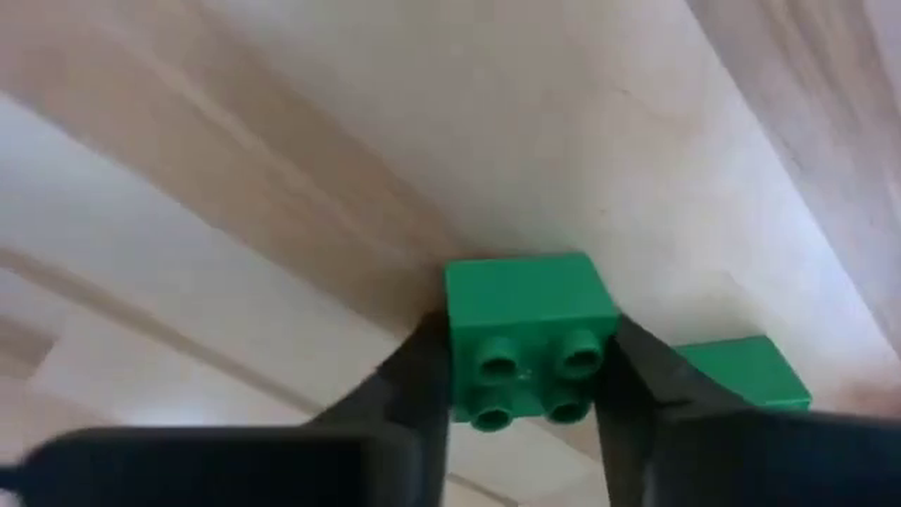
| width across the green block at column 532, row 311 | 2.9 centimetres |
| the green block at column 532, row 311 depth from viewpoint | 8.3 centimetres |
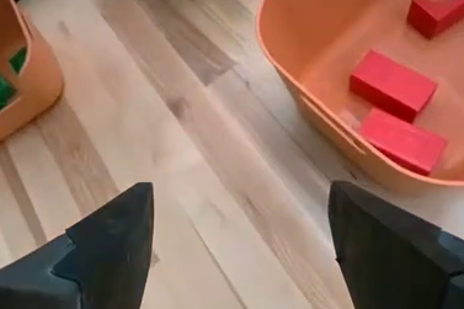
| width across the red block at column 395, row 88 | 3.7 centimetres |
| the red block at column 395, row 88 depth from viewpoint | 31.8 centimetres |
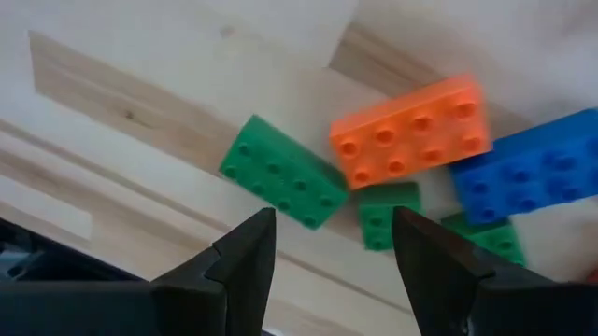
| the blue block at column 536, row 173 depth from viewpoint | 12.8 centimetres |
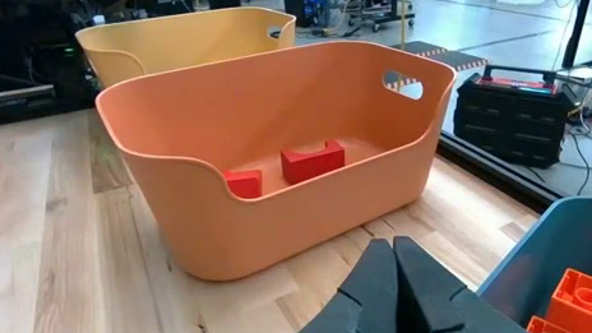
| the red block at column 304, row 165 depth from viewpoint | 41.8 centimetres |
